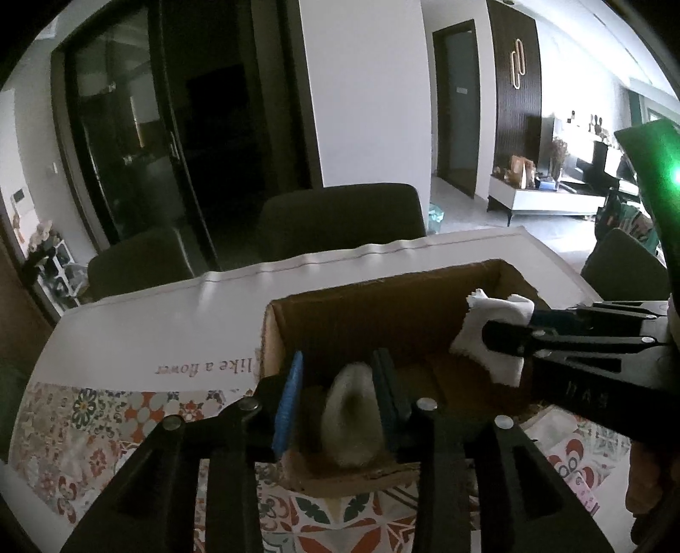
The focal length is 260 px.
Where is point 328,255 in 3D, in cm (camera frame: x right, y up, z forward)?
(-1.7, 7.1, 53.4)

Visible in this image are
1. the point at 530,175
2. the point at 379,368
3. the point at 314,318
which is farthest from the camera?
the point at 530,175

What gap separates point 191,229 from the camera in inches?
54.64

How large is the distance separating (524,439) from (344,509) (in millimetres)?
229

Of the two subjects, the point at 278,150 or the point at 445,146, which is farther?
the point at 445,146

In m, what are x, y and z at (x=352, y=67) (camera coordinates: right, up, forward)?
(0.071, 1.017, 0.880)

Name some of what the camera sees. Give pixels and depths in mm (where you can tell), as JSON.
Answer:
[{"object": "cloth", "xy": [476, 332], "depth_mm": 156}, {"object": "open cardboard box", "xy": [382, 306], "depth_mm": 235}, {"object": "patterned floral runner", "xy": [85, 433]}]

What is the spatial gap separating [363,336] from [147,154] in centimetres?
156.7

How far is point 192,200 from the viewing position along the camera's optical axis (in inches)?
49.66

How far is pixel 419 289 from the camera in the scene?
0.230 m

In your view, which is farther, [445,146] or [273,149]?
[445,146]

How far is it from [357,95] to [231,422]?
1.315 meters

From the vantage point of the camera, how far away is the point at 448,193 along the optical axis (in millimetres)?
2708

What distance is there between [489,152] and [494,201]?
50.7cm

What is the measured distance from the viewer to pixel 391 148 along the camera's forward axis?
3.837 feet

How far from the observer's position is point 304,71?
2.845ft

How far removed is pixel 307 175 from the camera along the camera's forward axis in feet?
4.117

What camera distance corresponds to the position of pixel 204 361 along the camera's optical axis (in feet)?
1.170
